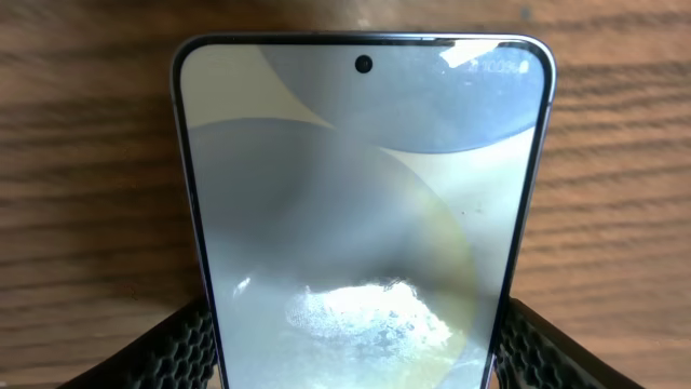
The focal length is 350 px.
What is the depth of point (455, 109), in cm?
6.9
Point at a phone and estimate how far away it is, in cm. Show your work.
Location: (363, 135)
Endpoints: (191, 211), (526, 211)
Size in pixels = 526 − 191 = 335 px
Real size ≈ 7.3 cm
Distance from the camera = focal length × real size / size in pixels = 350 × 7.3 / 335 = 7.6 cm
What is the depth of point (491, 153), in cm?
7.3
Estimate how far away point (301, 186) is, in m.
0.073
